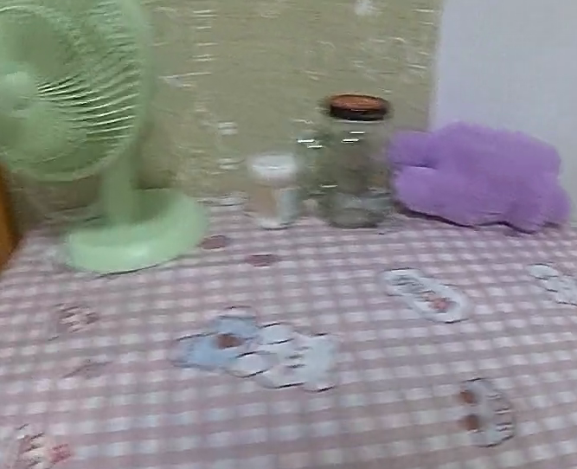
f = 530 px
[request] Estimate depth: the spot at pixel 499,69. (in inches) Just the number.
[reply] 24.5
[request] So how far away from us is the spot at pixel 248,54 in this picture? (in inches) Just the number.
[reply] 24.0
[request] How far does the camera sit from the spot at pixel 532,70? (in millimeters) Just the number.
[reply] 621
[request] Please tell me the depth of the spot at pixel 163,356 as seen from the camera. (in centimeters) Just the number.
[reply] 41.1
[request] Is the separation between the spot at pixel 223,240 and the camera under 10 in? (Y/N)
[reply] N.
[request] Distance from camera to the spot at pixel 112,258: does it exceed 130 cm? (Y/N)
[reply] N.
